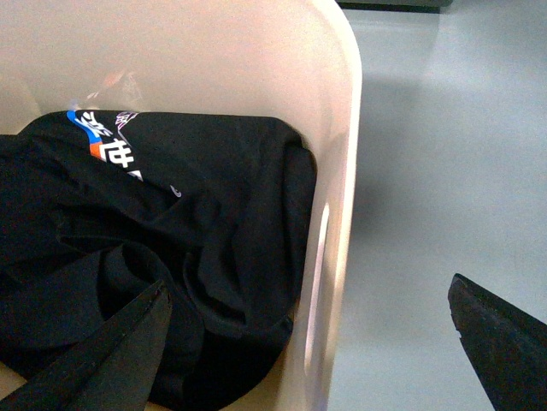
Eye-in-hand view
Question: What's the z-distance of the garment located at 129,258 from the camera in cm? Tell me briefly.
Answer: Close to 27.1 cm.

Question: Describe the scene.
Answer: A crumpled black fabric item with a white, blue and orange print lies inside a pale beige container with a rounded rim. The container is on the left, with a plain grey surface to its right. Dark gripper parts show at the lower left and right edges.

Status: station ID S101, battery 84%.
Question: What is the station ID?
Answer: S101

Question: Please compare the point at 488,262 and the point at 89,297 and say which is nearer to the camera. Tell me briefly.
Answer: The point at 89,297 sits closer.

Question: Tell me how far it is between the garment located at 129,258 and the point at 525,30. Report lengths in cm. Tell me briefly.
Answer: Just about 45.4 cm.

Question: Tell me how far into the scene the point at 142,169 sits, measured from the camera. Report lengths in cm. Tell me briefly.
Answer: 32.4 cm, roughly.

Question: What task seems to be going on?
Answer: The gripper seems to be picking up or placing a piece of clothing in a container.

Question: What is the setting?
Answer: A pale container stands on or over a plain, smooth grey surface.

